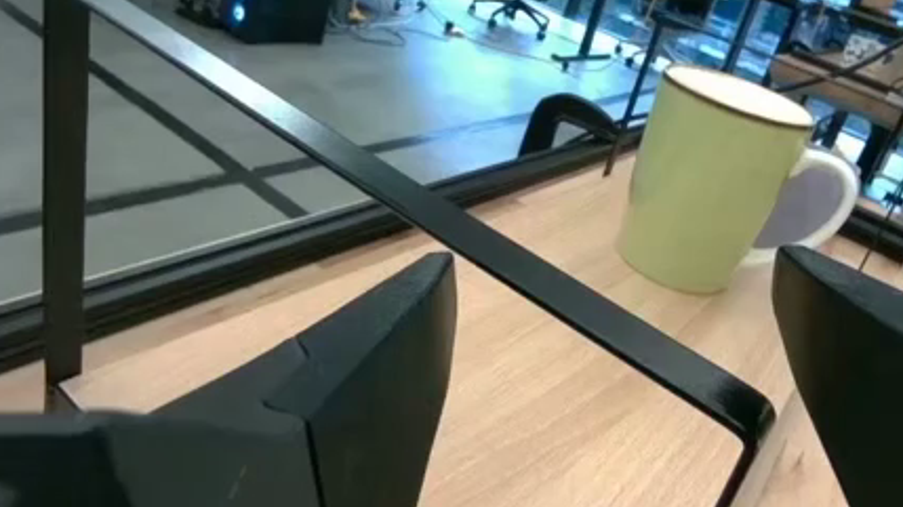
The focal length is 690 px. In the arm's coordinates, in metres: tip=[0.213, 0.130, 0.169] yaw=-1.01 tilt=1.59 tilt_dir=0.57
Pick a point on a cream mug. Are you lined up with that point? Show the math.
Cream mug: pixel (714, 175)
Going straight down, the gripper lands: below the picture
Offset right in the picture: about 0.097 m
Offset up in the picture: about 0.256 m
Picture right, in the arm's axes = (cos(yaw), sin(yaw)) = (cos(-1.01), sin(-1.01)) = (0.532, -0.847)
Picture up, in the arm's axes = (-sin(yaw), cos(yaw)) = (0.847, 0.532)
Move = offset right * picture right + offset up * picture up = 0.097 * (0.532, -0.847) + 0.256 * (0.847, 0.532) = (0.268, 0.054) m
New position = tip + move = (0.213, 0.130) + (0.268, 0.054) = (0.481, 0.184) m
Length of the move = sqrt(0.268^2 + 0.054^2) = 0.273 m
Lined up (within 0.02 m)? 0.273 >= 0.02, so no
